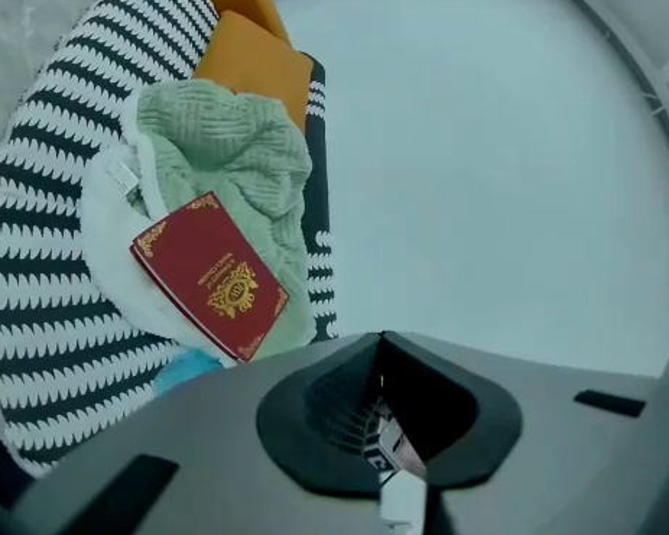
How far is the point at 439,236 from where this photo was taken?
1.981 feet

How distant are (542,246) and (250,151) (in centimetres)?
88.3

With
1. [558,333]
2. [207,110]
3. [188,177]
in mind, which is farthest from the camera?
[558,333]

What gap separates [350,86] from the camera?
68.8 centimetres

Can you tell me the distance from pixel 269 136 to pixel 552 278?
918 mm

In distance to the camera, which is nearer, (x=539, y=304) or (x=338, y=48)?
(x=539, y=304)

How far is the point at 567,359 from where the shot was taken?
48.0 cm

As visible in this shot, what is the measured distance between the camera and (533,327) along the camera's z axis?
522mm

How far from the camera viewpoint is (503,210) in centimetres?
55.0

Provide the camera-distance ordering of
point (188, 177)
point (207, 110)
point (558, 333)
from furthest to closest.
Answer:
point (558, 333) → point (188, 177) → point (207, 110)

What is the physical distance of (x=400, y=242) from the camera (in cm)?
63.3

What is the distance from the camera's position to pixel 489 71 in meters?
0.537

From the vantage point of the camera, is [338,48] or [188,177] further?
[338,48]

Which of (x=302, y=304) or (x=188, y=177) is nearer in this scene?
(x=188, y=177)

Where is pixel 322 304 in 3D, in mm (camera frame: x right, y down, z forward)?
(-33, 102, 612)

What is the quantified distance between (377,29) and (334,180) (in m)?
0.858

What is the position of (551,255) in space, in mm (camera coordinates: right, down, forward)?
(702, -14, 505)

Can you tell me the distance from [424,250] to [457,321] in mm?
240

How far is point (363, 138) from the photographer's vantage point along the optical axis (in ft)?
2.192

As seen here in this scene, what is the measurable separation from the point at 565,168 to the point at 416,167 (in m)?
0.599

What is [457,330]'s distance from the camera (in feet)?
1.928

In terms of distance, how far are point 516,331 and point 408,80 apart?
100.4 cm

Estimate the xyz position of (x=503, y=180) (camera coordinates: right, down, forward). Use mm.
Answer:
(555, -280, 547)
